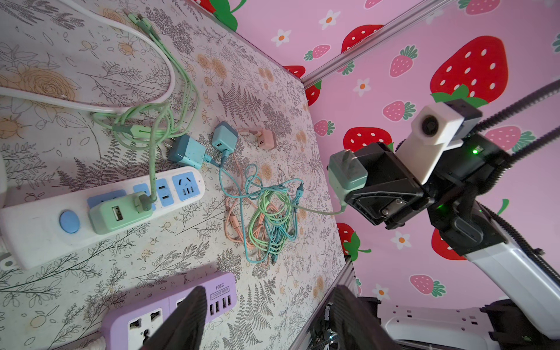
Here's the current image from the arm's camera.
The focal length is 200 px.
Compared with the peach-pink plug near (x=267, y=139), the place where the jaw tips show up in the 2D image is lower.
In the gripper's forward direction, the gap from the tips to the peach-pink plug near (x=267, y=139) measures 40.0 centimeters.
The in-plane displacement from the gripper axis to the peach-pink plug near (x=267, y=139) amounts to 1.5 centimeters to the left and 4.0 centimeters down.
